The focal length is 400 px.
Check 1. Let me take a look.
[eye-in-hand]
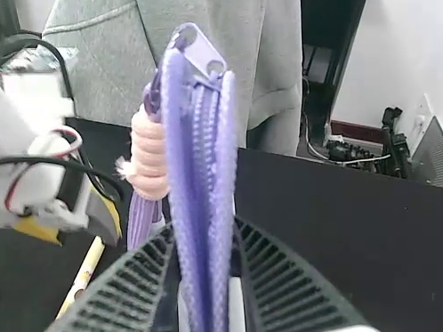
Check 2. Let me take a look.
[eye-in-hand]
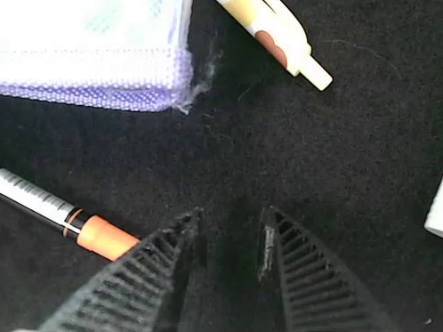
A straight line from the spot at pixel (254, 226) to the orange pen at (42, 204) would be 0.07 m long.
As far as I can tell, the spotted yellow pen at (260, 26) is 0.13 m from the camera.
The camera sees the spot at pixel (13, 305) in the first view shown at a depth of 0.31 m.
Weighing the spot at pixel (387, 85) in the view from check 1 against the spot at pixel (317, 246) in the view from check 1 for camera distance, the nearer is the spot at pixel (317, 246) in the view from check 1.
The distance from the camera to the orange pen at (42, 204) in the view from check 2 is 0.14 m.
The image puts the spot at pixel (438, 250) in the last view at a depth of 0.14 m.
